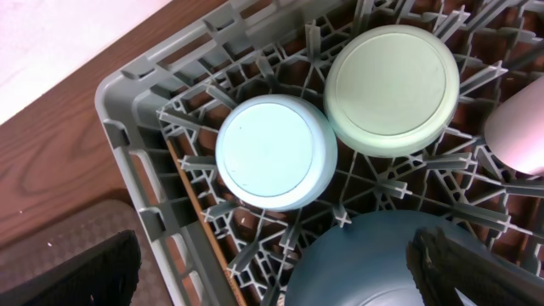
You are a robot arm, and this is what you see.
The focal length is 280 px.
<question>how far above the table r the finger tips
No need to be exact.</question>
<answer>23 centimeters</answer>
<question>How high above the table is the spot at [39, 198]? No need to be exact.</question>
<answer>0 centimeters</answer>
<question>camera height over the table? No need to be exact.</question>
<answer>33 centimeters</answer>
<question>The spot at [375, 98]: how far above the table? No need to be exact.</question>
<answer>10 centimeters</answer>
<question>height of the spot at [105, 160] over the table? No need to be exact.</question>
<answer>0 centimeters</answer>
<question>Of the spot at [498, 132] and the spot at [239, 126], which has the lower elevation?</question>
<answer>the spot at [498, 132]</answer>
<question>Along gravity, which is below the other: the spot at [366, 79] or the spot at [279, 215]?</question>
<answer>the spot at [279, 215]</answer>
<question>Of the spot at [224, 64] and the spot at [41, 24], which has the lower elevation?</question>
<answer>the spot at [224, 64]</answer>
